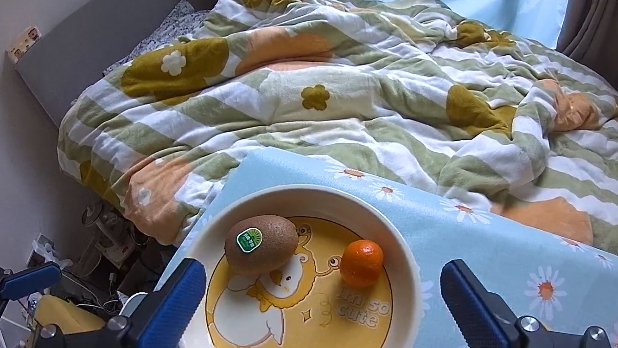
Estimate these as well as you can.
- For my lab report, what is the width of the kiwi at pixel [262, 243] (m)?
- ~0.063 m
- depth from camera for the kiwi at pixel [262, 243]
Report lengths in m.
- ~0.219 m
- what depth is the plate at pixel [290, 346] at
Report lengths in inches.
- ~7.9 in
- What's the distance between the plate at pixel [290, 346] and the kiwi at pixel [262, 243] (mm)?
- ~87 mm
